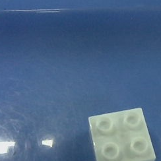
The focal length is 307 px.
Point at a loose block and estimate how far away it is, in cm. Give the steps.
Pixel: (121, 141)
Opposite edges: (94, 147), (149, 136)
Size in pixels = sqrt((149 - 94)^2 + (147 - 136)^2) = 56 px
Physical size: about 3.2 cm
Distance from the camera = focal length * physical size / size in pixels = 307 * 3.2 / 56 = 17.5 cm
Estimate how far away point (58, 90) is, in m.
0.208
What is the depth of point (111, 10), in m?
0.247
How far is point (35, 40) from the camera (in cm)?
22.8
